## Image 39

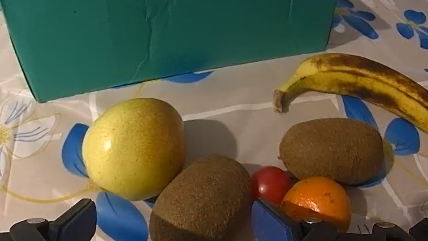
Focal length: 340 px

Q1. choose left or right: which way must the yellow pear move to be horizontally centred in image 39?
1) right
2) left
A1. 1) right

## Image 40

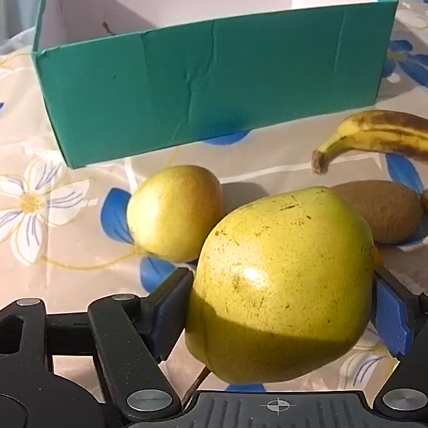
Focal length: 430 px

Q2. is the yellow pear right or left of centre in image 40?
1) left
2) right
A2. 2) right

